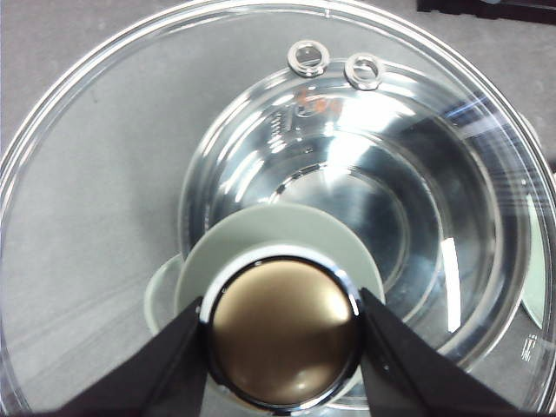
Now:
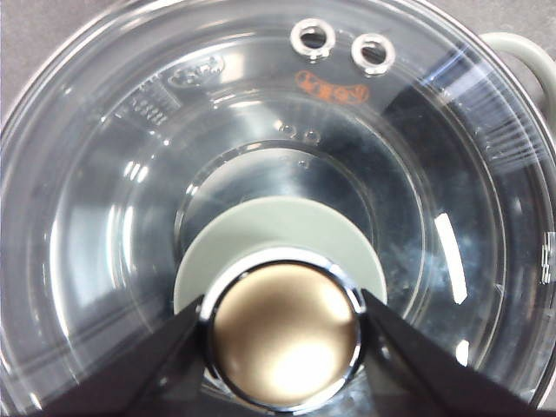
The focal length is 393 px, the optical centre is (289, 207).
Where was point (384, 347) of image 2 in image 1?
on the gripper
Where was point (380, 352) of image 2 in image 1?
on the gripper
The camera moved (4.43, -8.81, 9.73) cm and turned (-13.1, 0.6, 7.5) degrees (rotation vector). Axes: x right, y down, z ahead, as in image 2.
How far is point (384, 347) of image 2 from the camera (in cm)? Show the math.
Same point in image 1: it moves with the camera, so can't triangulate
Depth by eye ~ 9.6 cm
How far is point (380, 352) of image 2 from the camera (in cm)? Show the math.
Same point in image 1: it moves with the camera, so can't triangulate
Depth by eye ~ 10.0 cm
